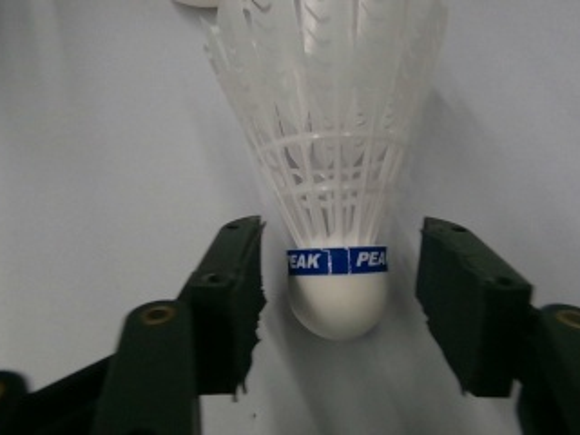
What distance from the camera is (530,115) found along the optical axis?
12.0 centimetres

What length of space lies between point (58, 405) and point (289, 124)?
60mm

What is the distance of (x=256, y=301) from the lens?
0.270 ft

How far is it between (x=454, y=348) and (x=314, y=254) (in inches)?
1.25

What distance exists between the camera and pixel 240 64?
83 mm

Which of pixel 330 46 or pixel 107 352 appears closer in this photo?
pixel 330 46

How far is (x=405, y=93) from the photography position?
82 millimetres

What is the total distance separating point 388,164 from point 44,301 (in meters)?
0.108

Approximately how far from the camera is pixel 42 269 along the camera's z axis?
12.3 cm

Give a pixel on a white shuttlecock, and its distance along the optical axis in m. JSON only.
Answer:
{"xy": [336, 171], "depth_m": 0.078}

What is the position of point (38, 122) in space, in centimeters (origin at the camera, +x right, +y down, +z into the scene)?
(-9.1, -3.4, 14.4)

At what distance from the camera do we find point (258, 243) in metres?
0.087

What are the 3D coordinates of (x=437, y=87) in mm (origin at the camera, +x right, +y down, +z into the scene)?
(49, -43, 128)

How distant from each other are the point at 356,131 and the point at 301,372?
0.208ft

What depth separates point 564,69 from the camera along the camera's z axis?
4.89 inches

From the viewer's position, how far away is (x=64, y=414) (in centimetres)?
5.7

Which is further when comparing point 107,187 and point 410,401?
point 107,187

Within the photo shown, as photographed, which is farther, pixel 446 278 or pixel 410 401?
pixel 410 401
